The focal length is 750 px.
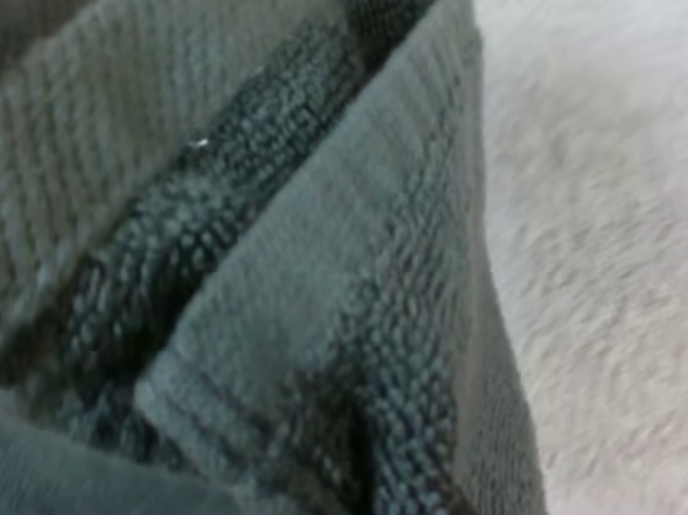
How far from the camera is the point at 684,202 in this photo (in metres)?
0.23

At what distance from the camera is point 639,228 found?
0.766 ft

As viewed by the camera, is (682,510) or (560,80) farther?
(682,510)

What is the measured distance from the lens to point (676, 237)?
0.776ft

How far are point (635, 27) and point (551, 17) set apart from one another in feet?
0.08

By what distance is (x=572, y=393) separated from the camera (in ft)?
0.84

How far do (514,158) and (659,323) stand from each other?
0.08m

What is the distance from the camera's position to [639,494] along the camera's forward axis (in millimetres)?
280

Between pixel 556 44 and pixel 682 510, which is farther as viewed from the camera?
pixel 682 510

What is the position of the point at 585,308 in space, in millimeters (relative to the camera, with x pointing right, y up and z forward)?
(77, -16, 243)

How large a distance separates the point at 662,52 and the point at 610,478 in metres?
0.15

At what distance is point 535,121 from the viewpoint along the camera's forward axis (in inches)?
8.46

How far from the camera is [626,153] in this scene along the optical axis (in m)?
0.22

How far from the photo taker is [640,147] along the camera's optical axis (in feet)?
0.73

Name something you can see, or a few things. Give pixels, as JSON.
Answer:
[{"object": "held towel", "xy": [337, 265]}]

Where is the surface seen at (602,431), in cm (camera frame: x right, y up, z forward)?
(9.0, -6.1, 26.5)

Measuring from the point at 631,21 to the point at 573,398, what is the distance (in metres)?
0.12
